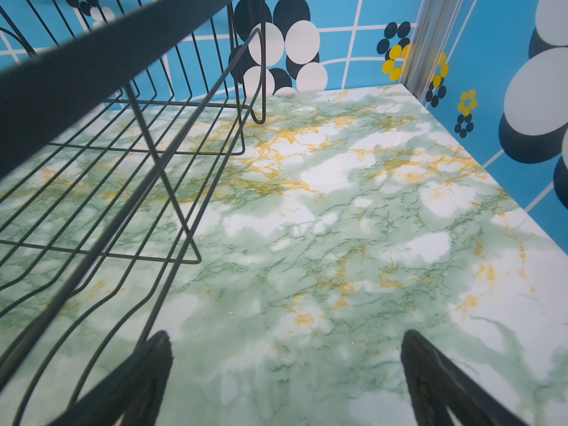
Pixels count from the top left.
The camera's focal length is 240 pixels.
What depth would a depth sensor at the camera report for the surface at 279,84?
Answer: 40.7 cm
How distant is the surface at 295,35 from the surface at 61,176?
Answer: 35.8 cm
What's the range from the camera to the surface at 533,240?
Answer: 21.0 cm
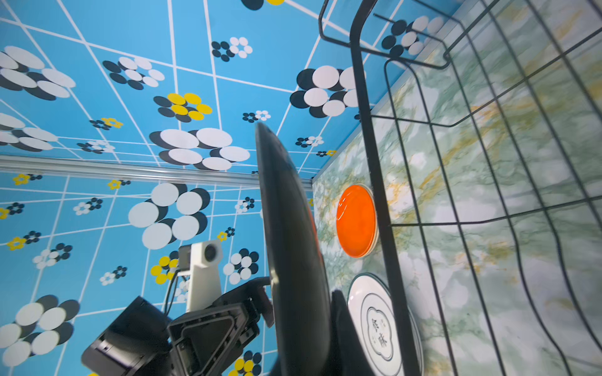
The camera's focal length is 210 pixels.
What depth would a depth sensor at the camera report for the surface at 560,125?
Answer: 19.7 cm
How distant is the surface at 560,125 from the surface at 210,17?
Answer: 44.7 cm
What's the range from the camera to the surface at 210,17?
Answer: 31.8 cm
